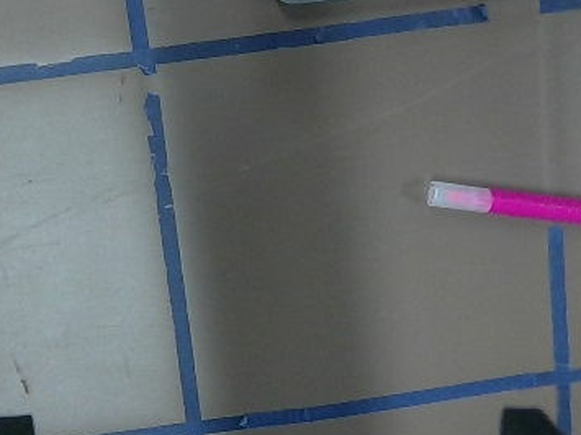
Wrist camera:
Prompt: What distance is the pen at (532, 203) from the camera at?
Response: 48.3 cm

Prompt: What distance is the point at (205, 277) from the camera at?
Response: 47.3 cm

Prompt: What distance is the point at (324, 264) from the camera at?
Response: 48.3 cm

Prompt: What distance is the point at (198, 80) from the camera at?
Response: 44.3 cm

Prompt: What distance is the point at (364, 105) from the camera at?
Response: 46.2 cm

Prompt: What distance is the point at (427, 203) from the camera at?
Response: 47.9 cm

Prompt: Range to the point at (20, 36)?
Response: 42.0 cm

